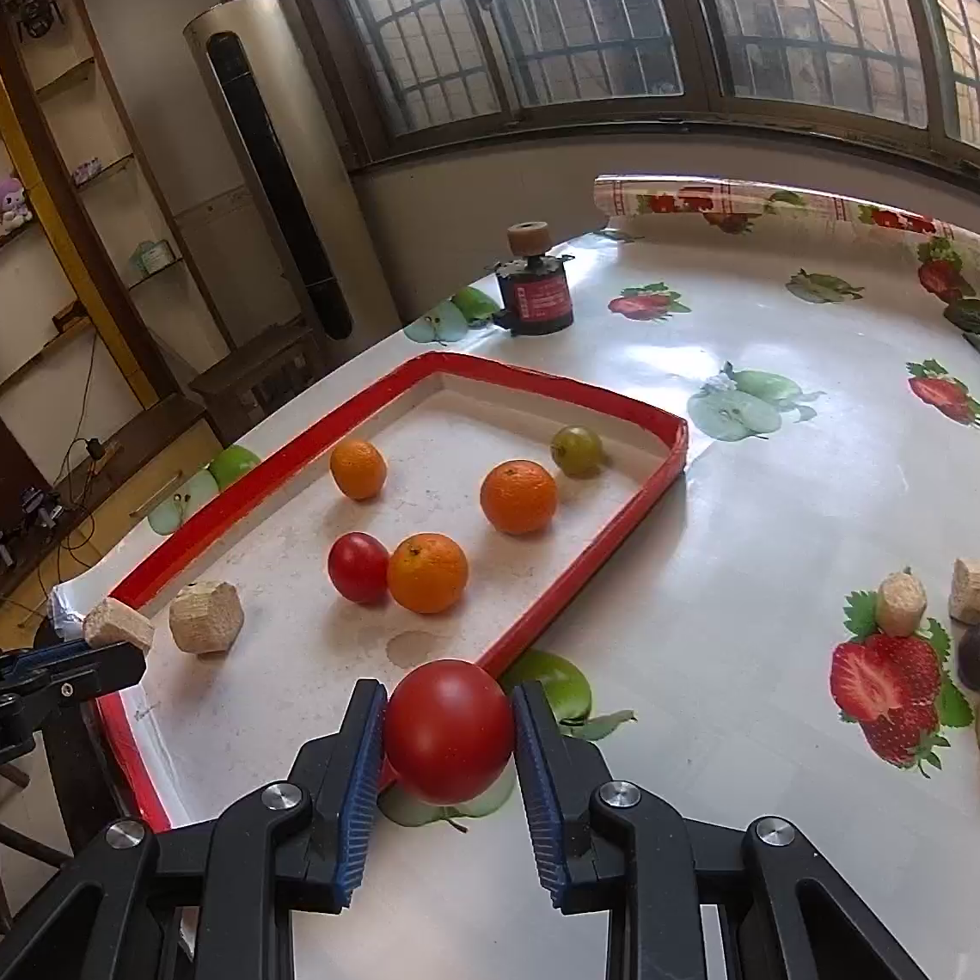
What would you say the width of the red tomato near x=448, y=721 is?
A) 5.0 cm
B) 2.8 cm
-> B
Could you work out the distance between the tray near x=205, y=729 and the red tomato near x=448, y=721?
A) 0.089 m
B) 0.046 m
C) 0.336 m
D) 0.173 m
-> D
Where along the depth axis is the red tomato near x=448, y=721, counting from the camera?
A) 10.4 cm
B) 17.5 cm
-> A
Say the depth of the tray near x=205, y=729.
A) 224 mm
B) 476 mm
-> A
